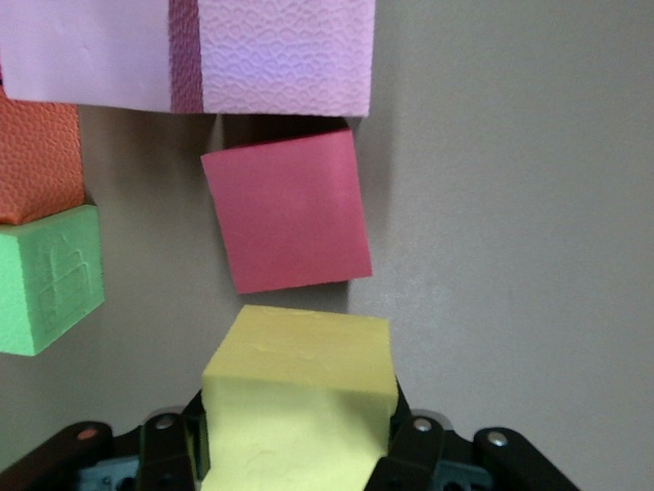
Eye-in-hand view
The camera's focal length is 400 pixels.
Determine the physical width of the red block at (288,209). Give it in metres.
~0.059 metres
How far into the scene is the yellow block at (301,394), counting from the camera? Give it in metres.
~0.120 metres
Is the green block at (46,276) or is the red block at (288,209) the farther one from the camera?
the green block
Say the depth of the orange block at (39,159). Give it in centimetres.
~18.4 centimetres
